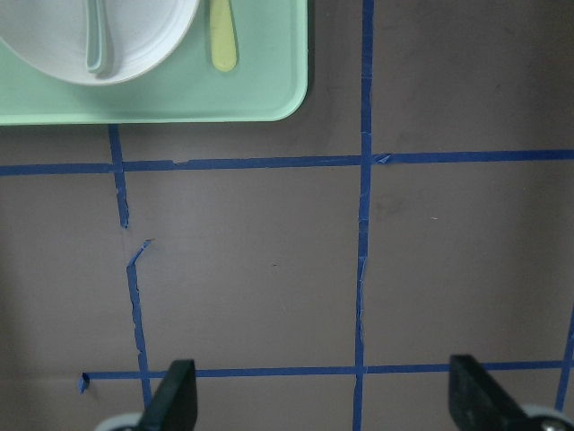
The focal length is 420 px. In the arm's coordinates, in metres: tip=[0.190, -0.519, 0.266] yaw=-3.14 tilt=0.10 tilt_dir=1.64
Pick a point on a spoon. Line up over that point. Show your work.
Spoon: pixel (224, 49)
Where the gripper would land: (300, 219)
Error right in the picture ≈ -0.066 m
Error up in the picture ≈ 0.163 m
Picture right, in the arm's axes = (cos(yaw), sin(yaw)) = (cos(-3.14), sin(-3.14)) = (-1.000, -0.002)
Picture up, in the arm's axes = (-sin(yaw), cos(yaw)) = (0.002, -1.000)
Move = error right * picture right + error up * picture up = -0.066 * (-1.000, -0.002) + 0.163 * (0.002, -1.000) = (0.066, -0.163) m
Goal = tip + move = (0.190, -0.519) + (0.066, -0.163) = (0.256, -0.682) m
Distance to move = sqrt(0.066^2 + (-0.163)^2) = 0.176 m
Lined up before moving (within 0.02 m)? 0.176 >= 0.02, so no
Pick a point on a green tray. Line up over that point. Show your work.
Green tray: pixel (184, 89)
Where the gripper would land: (300, 219)
Error right in the picture ≈ -0.107 m
Error up in the picture ≈ 0.130 m
Picture right, in the arm's axes = (cos(yaw), sin(yaw)) = (cos(-3.14), sin(-3.14)) = (-1.000, -0.002)
Picture up, in the arm's axes = (-sin(yaw), cos(yaw)) = (0.002, -1.000)
Move = error right * picture right + error up * picture up = -0.107 * (-1.000, -0.002) + 0.130 * (0.002, -1.000) = (0.107, -0.130) m
Goal = tip + move = (0.190, -0.519) + (0.107, -0.130) = (0.297, -0.649) m
Distance to move = sqrt(0.107^2 + (-0.130)^2) = 0.168 m
Lined up before moving (within 0.02 m)? 0.168 >= 0.02, so no
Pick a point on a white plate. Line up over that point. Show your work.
White plate: pixel (42, 30)
Where the gripper would land: (300, 219)
Error right in the picture ≈ -0.228 m
Error up in the picture ≈ 0.183 m
Picture right, in the arm's axes = (cos(yaw), sin(yaw)) = (cos(-3.14), sin(-3.14)) = (-1.000, -0.002)
Picture up, in the arm's axes = (-sin(yaw), cos(yaw)) = (0.002, -1.000)
Move = error right * picture right + error up * picture up = -0.228 * (-1.000, -0.002) + 0.183 * (0.002, -1.000) = (0.228, -0.183) m
Goal = tip + move = (0.190, -0.519) + (0.228, -0.183) = (0.418, -0.702) m
Distance to move = sqrt(0.228^2 + (-0.183)^2) = 0.292 m
Lined up before moving (within 0.02 m)? 0.292 >= 0.02, so no
